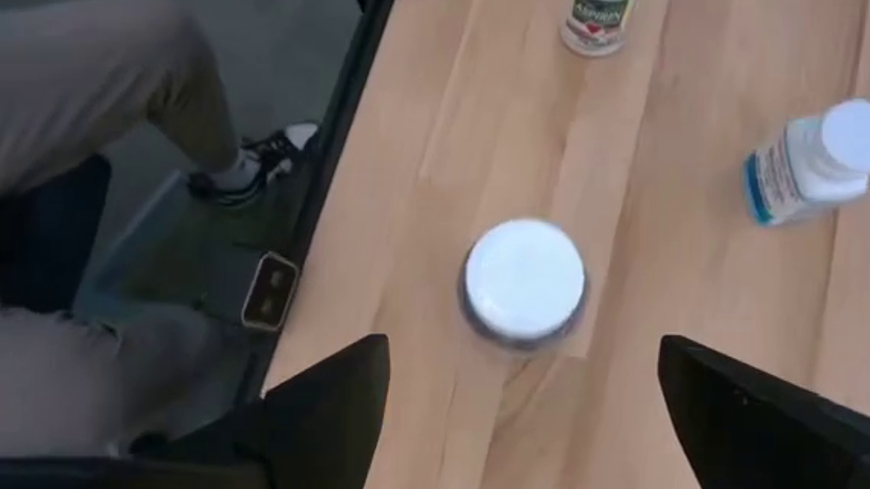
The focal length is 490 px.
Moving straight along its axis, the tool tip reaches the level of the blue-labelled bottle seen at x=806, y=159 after 170 mm.
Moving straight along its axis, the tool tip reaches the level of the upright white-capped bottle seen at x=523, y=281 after 93 mm.
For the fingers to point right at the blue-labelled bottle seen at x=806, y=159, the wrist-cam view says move up.
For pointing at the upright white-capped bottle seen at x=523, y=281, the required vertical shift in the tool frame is down.
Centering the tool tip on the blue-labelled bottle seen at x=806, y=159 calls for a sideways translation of 161 mm right.
